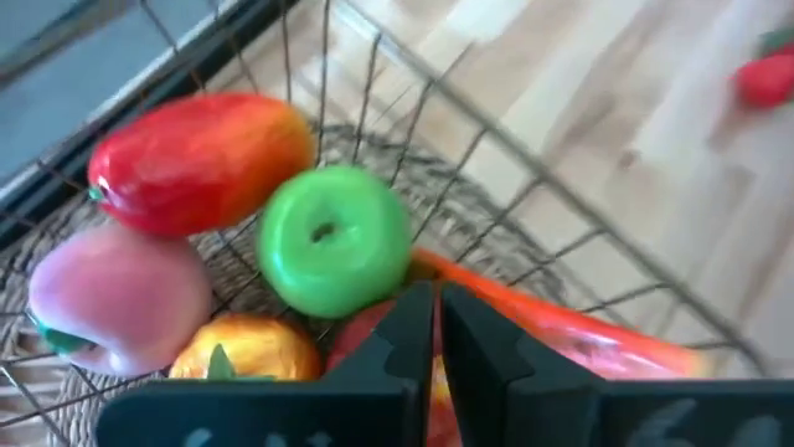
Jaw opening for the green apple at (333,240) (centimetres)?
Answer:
7.3
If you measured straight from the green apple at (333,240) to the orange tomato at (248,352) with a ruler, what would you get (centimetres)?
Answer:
6.2
